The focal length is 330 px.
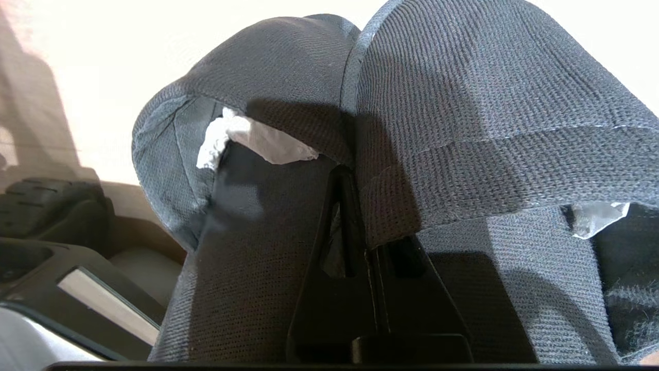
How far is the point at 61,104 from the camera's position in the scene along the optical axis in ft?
1.344

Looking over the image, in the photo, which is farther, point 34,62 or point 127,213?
point 127,213

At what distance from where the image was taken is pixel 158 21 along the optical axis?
0.377 meters

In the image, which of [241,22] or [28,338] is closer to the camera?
[28,338]

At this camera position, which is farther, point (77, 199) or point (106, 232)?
point (106, 232)

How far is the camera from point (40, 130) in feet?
1.381

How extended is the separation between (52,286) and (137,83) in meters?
0.255

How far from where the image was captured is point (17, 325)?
0.224 metres

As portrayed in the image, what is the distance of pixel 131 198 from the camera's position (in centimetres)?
45.7

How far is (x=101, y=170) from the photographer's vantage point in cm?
44.2

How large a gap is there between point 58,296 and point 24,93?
0.307 metres

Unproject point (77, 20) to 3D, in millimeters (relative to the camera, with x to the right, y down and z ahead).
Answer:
(-289, -190, 375)

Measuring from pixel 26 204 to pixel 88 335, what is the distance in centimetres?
19.8

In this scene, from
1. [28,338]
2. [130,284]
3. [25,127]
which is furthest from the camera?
[25,127]

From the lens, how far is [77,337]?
0.776ft

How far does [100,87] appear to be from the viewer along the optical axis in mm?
403

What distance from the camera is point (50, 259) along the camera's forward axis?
270mm

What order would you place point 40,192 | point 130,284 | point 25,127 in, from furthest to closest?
point 25,127 > point 40,192 > point 130,284

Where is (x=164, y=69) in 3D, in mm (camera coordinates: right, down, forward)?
(-199, -141, 396)

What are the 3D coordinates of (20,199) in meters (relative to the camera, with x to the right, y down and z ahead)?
(-0.330, 0.013, 0.350)

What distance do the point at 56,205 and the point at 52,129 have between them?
122 mm

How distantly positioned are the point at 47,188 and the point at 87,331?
21.3cm

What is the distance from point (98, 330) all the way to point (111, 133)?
0.886 feet
